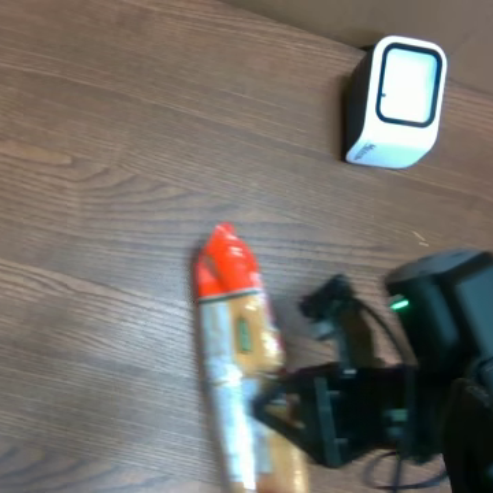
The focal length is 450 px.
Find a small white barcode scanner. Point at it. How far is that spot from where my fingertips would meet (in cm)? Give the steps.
Where the fingertips would meet: pixel (196, 405), depth ≈ 9.5 cm
Small white barcode scanner: pixel (397, 77), depth ≈ 47.4 cm
Forward = object depth - fingertip depth = 47.4 - 9.5 = 37.9 cm
Right of the fingertips ≈ 21.2 cm
Down from the fingertips ≈ -21.7 cm
Total distance = √(forward² + right² + down²) = √(37.9² + 21.2² + (-21.7)²) = 48.5 cm
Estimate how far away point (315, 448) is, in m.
0.31
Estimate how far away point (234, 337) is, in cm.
41.8
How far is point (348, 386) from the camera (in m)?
0.31
